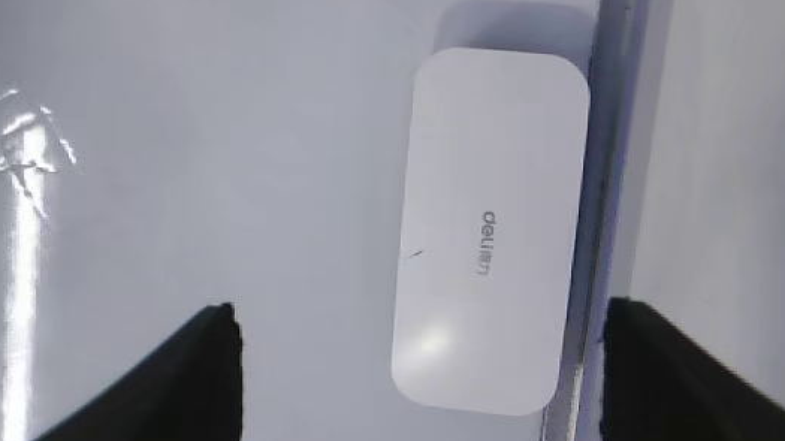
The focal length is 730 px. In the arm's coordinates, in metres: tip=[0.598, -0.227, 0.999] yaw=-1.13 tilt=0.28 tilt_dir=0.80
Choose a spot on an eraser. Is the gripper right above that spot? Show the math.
Eraser: pixel (488, 247)
Going straight down, the gripper lands at: (449, 201)
Error right in the picture: about 0.015 m
Error up in the picture: about -0.016 m
Picture right, in the arm's axes = (cos(yaw), sin(yaw)) = (cos(-1.13), sin(-1.13)) = (0.427, -0.904)
Picture up, in the arm's axes = (-sin(yaw), cos(yaw)) = (0.904, 0.427)
Move = error right * picture right + error up * picture up = 0.015 * (0.427, -0.904) + (-0.016) * (0.904, 0.427) = (-0.008, -0.020) m
New position = tip + move = (0.598, -0.227) + (-0.008, -0.020) = (0.590, -0.247) m
Length of the move = sqrt((-0.008)^2 + (-0.020)^2) = 0.022 m
Lined up (within 0.02 m)? 0.022 >= 0.02, so no
